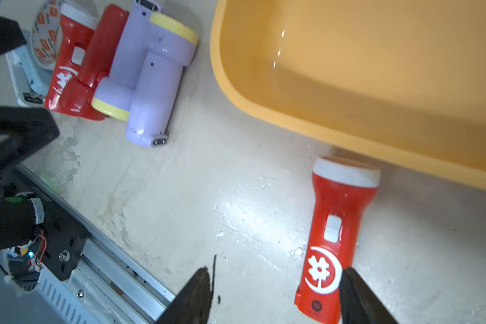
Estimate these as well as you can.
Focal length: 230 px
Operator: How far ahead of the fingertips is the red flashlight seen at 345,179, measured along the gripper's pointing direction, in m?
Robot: 0.073 metres
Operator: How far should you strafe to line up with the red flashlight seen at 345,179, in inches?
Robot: 1.8 inches right
